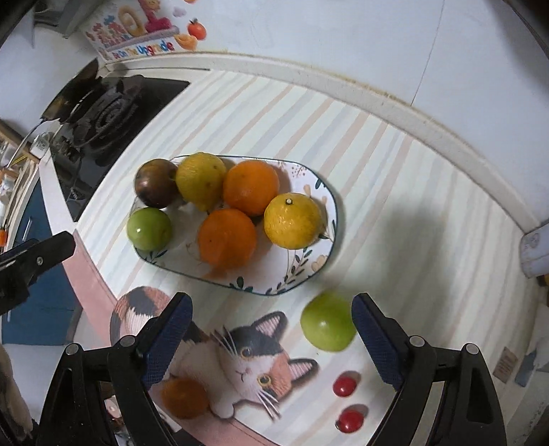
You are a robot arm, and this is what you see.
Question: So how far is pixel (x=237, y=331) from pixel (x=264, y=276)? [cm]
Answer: 7.3 centimetres

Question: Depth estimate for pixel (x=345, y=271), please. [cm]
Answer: 23.5 centimetres

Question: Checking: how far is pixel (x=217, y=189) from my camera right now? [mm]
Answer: 242 millimetres

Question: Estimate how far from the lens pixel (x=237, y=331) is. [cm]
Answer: 22.7 centimetres

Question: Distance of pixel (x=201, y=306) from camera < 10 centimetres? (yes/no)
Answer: no

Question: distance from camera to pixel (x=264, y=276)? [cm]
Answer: 23.0 centimetres

